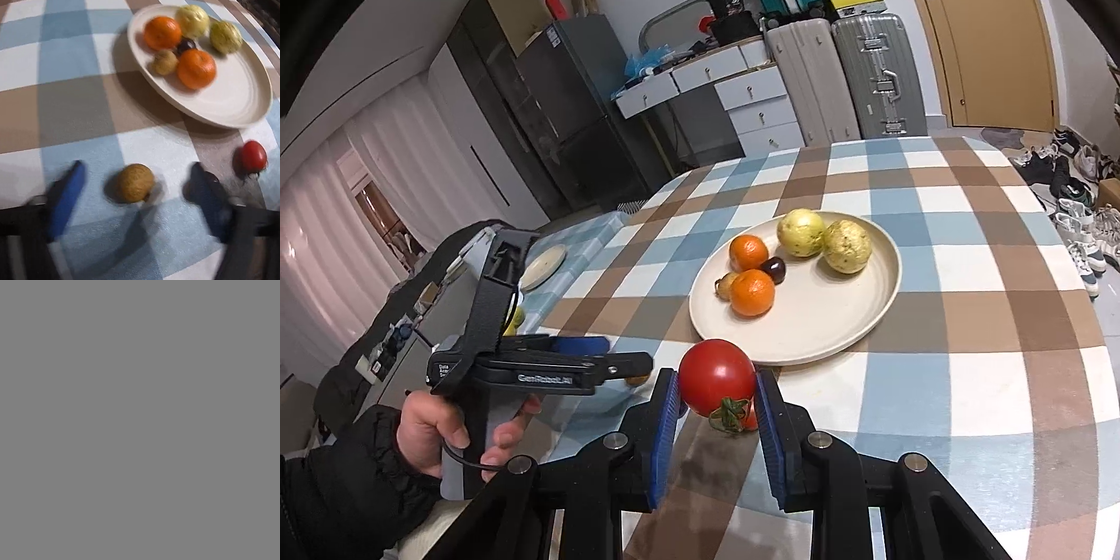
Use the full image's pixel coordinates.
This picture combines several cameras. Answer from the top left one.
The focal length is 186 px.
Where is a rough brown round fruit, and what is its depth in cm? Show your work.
Location: (135, 182)
Edges: (118, 183), (154, 183)
Span in the image = 154 - 118 = 36 px
Actual span ≈ 2.4 cm
Distance = focal length · actual span / span in the image = 186 · 2.4 / 36 = 12.4 cm
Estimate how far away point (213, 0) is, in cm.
36.4
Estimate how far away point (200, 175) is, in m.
0.099
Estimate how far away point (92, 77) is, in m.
0.176
